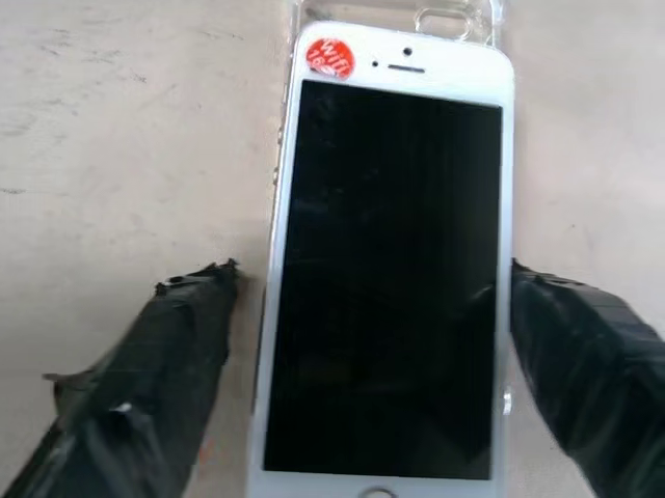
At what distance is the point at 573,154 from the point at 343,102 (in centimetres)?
6.8

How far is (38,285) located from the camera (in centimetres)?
9.5

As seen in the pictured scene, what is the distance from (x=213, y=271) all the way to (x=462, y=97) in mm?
75

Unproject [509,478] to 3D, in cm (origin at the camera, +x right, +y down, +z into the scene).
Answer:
(4.6, 5.9, 10.3)

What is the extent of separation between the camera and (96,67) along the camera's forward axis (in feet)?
0.339

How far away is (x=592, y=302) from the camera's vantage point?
0.235 ft

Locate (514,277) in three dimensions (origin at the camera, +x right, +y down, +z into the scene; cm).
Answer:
(4.3, 0.7, 9.4)

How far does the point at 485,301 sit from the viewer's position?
0.303 ft

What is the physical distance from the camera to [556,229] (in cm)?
11.2

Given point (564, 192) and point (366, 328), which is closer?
point (366, 328)

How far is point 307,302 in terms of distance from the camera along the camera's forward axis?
89 millimetres

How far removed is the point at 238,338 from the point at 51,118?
0.235ft

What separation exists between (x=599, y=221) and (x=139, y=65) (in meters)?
0.131

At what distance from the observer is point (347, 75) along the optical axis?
0.101 meters

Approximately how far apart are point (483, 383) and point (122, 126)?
0.106 meters

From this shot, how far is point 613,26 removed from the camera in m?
0.121

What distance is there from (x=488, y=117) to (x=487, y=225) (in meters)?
0.029

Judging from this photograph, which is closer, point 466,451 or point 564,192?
point 466,451

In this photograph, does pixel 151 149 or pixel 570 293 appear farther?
pixel 151 149

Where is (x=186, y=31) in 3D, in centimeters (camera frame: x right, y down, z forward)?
(-3.7, -5.6, 10.6)

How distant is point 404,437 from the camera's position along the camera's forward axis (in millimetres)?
86
